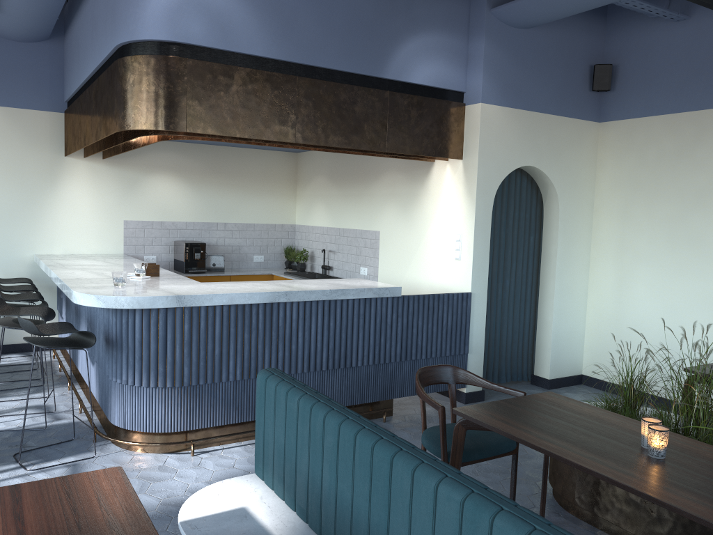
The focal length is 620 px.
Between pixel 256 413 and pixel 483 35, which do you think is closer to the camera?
pixel 256 413

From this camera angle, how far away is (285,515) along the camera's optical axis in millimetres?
2511

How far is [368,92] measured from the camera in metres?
5.00

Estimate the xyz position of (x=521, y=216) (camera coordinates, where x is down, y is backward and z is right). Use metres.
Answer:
(-0.51, -6.18, 1.66)

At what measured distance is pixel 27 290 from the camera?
5.80 metres

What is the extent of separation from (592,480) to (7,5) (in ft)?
19.5

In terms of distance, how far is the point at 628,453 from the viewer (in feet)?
8.23

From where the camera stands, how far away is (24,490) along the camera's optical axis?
1997 millimetres

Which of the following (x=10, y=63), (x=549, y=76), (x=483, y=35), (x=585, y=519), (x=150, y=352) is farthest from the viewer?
(x=10, y=63)

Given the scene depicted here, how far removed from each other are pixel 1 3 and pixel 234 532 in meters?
5.26

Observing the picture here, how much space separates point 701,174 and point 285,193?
197 inches

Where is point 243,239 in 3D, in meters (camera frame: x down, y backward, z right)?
(-0.37, -8.15, -1.49)

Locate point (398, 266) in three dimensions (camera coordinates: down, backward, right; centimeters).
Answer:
(-1, -646, 44)

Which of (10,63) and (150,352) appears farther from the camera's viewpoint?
(10,63)

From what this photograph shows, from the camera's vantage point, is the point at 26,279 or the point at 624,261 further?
the point at 26,279

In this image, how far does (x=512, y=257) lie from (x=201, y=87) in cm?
344

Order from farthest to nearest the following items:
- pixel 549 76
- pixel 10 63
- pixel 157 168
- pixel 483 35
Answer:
pixel 157 168 → pixel 10 63 → pixel 549 76 → pixel 483 35

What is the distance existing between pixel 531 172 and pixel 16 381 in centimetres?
527

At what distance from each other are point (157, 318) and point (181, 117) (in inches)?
54.6

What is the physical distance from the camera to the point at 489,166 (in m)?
5.50

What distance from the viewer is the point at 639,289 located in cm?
586

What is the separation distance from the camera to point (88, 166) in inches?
279

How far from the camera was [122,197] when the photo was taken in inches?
288
